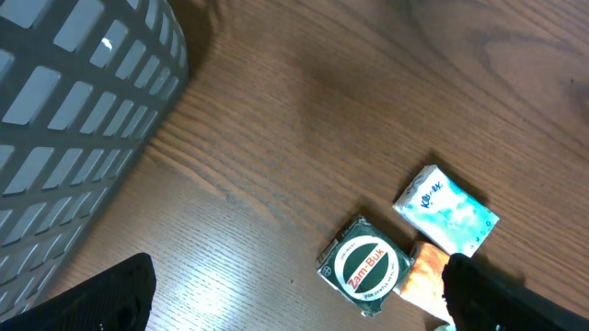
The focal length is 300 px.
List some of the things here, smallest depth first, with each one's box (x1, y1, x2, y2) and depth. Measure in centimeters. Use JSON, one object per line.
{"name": "gray plastic basket", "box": [0, 0, 188, 322], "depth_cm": 15.7}
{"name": "orange and white packet", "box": [399, 242, 454, 325], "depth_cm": 25.8}
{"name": "light blue small packet", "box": [393, 165, 499, 257], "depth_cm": 26.1}
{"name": "green Zam-Buk box", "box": [317, 216, 411, 316], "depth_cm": 26.3}

